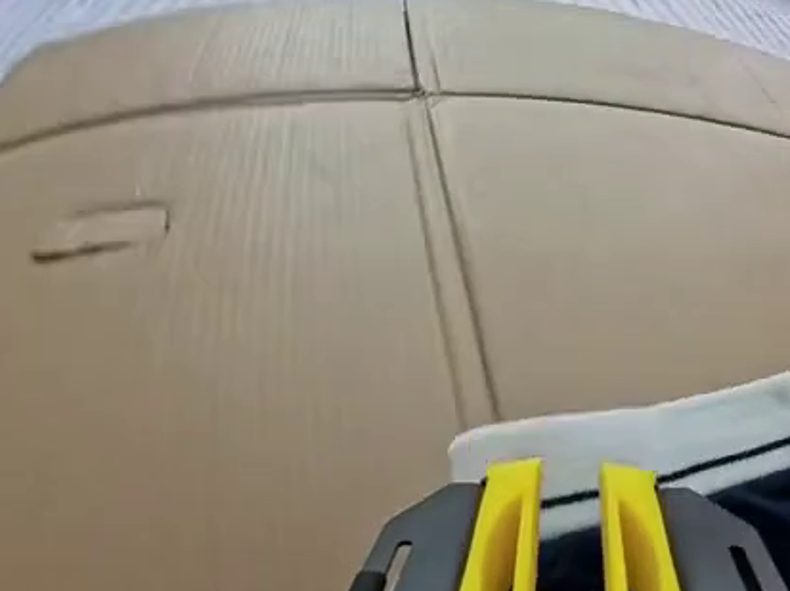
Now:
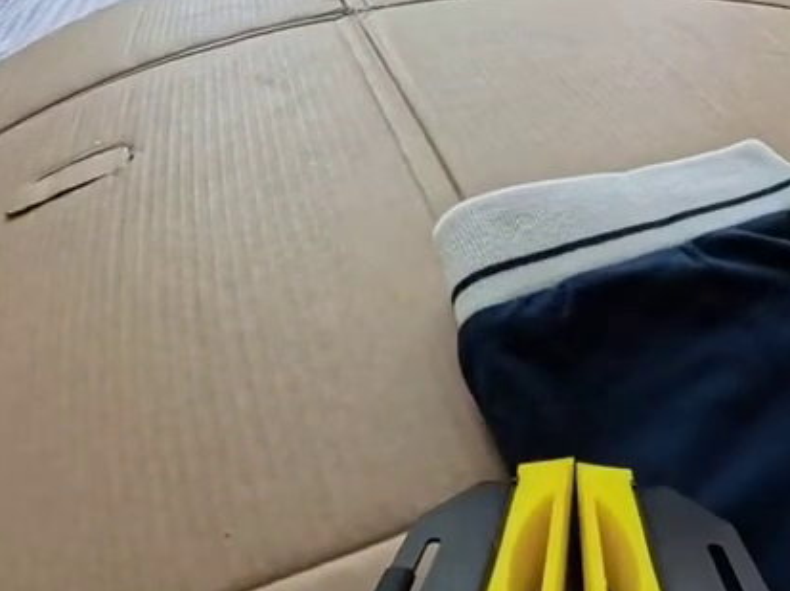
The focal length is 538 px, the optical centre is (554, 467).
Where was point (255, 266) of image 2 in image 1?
[271, 414]
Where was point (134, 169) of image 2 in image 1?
[168, 245]
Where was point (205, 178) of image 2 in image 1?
[237, 282]
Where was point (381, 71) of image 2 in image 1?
[436, 186]
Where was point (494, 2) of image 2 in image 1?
[567, 114]
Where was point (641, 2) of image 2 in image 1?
[714, 137]
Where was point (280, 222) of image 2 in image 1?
[303, 365]
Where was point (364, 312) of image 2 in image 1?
[370, 498]
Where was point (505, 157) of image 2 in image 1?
[539, 332]
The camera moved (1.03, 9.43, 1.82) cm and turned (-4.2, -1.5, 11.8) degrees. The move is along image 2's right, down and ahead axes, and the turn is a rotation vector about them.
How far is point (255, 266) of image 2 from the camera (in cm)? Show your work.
Same point in image 1: (271, 414)
Lens distortion: too large to triangulate
Depth ≈ 26.3 cm
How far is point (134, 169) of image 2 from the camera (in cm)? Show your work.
Same point in image 1: (168, 245)
Lens distortion: too large to triangulate
Depth ≈ 28.5 cm
